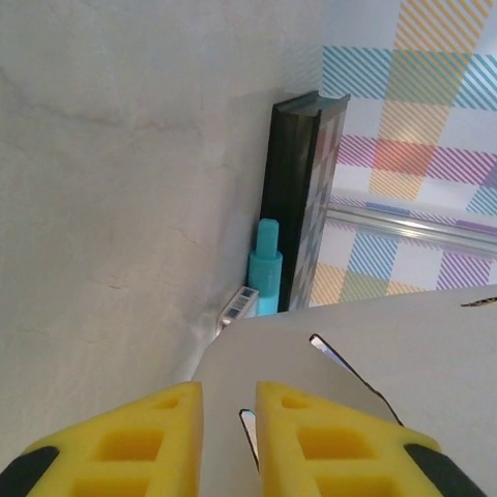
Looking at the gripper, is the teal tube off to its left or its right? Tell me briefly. right
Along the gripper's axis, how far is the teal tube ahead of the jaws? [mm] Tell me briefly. Around 277 millimetres forward.
